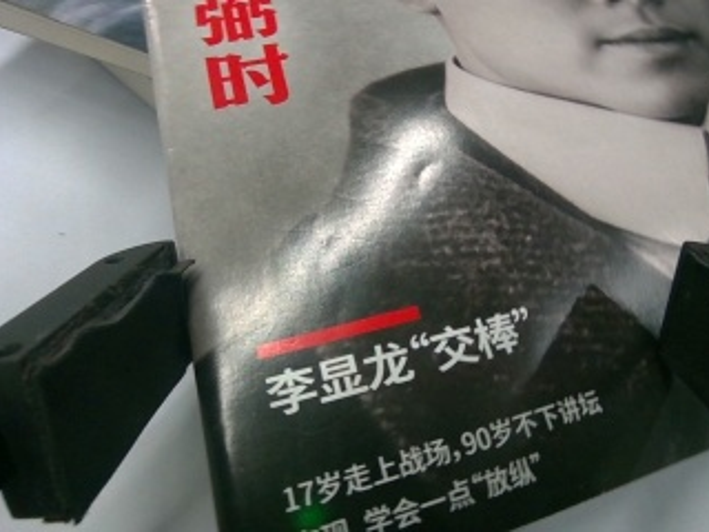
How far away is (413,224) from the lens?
0.090m

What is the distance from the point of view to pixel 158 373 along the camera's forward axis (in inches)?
3.03

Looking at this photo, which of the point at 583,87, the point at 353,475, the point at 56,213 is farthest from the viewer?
the point at 56,213

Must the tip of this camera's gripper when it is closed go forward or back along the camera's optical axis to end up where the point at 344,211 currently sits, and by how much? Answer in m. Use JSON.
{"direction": "back", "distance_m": 0.020}

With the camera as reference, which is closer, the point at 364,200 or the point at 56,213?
the point at 364,200

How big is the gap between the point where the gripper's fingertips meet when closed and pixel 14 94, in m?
0.136

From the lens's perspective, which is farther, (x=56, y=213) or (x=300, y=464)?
(x=56, y=213)

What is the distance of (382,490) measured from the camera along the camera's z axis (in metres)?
0.077

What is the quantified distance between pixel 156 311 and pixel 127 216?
0.226 ft

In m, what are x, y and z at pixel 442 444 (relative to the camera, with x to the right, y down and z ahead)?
(0.015, 0.030, 0.079)

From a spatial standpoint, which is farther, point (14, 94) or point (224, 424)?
point (14, 94)

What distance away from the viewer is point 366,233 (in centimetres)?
8.9

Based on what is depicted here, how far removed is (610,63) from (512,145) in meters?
0.041

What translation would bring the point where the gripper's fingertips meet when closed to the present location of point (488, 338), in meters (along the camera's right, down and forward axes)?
(0.005, 0.011, -0.026)

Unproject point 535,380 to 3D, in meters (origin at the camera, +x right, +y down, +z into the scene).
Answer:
(0.032, 0.020, 0.083)

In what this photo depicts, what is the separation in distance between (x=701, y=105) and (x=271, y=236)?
0.348ft

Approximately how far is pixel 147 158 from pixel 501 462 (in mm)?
122

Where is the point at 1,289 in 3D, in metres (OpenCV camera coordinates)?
(-0.086, 0.006, 0.125)

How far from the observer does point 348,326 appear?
0.084 meters

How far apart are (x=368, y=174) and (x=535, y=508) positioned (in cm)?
6.7

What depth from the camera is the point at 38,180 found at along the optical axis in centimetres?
13.8

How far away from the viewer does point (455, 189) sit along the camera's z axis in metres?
0.094

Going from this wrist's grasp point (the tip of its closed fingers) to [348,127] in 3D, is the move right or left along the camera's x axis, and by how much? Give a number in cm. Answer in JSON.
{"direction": "left", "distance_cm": 2.0}

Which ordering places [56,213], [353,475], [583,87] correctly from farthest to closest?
[56,213], [583,87], [353,475]

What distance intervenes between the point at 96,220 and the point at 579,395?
0.409ft

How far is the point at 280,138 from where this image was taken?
96mm

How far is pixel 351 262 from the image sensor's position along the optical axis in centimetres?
8.7
